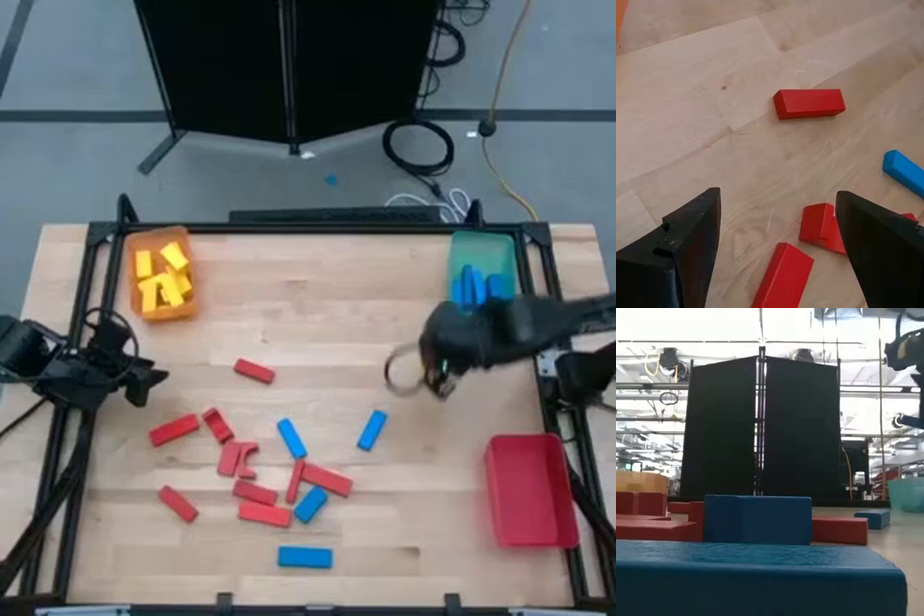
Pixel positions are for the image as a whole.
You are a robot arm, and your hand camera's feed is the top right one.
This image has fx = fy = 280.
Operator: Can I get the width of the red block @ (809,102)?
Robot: 1 inch
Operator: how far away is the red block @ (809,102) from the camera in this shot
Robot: 11 inches
